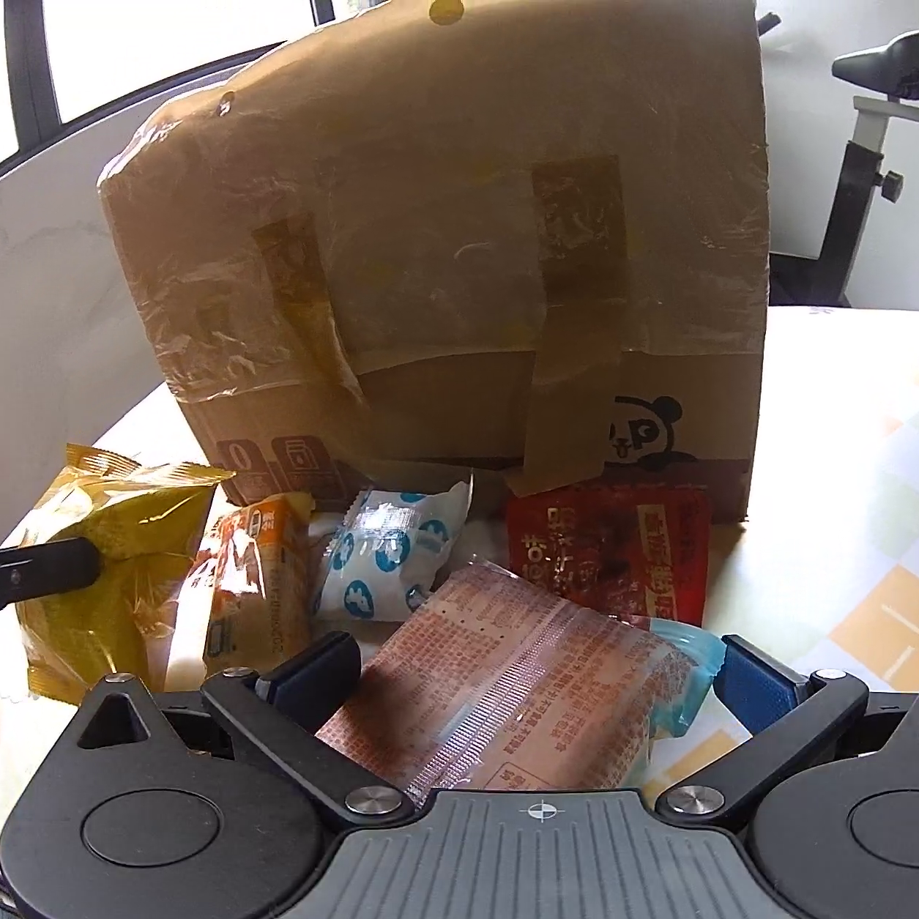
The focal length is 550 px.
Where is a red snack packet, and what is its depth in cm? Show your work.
Position in the image: (616, 550)
Endpoints: (509, 545), (707, 557)
Span in pixels = √((707 − 509)² + (557 − 545)²) = 198 px
Actual span ≈ 8.0 cm
Distance from the camera = focal length × actual span / span in pixels = 550 × 8.0 / 198 = 22.2 cm
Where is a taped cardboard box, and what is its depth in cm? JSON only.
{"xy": [441, 239], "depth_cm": 17.0}
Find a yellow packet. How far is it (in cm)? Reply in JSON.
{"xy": [143, 517], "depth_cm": 16.1}
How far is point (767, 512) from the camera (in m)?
0.24
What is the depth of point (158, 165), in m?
0.15
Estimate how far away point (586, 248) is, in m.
0.17
